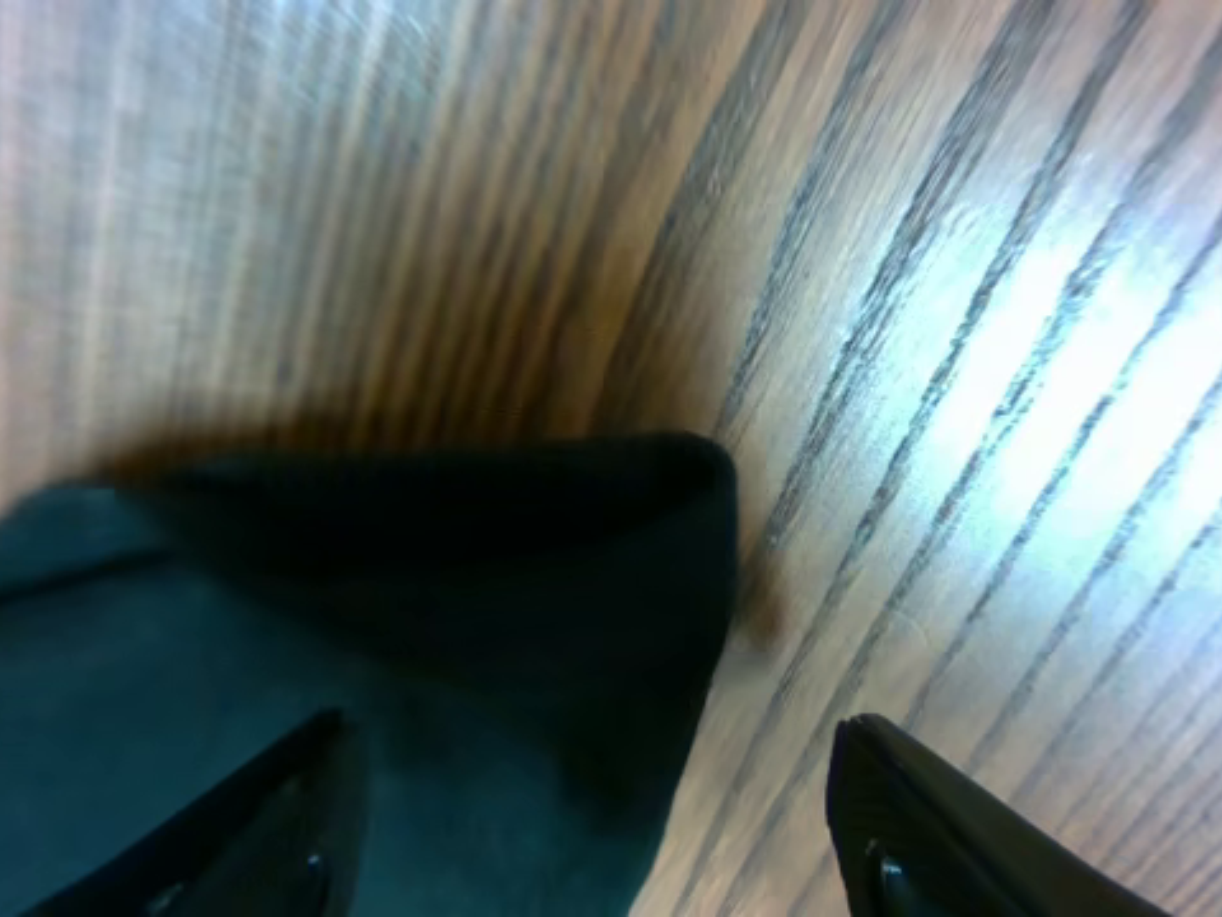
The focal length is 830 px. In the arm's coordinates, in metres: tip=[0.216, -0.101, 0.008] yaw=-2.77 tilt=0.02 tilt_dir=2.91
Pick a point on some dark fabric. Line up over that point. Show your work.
Dark fabric: at (477, 599)
Going straight down, the gripper lands at: (593, 705)
Error right in the image ≈ -0.013 m
Error up in the image ≈ 0.016 m
Image right, in the arm's axes = (cos(yaw), sin(yaw)) = (cos(-2.77), sin(-2.77)) = (-0.932, -0.363)
Image up, in the arm's axes = (-sin(yaw), cos(yaw)) = (0.363, -0.932)
Move = error right × image right + error up × image up = -0.013 × (-0.932, -0.363) + 0.016 × (0.363, -0.932) = (0.018, -0.010) m
Target = tip + move = (0.216, -0.101) + (0.018, -0.010) = (0.234, -0.111) m
Distance to move = √(0.018² + (-0.010)²) = 0.021 m
Lined up before moving (within 0.02 m)? 0.021 ≥ 0.02, so no
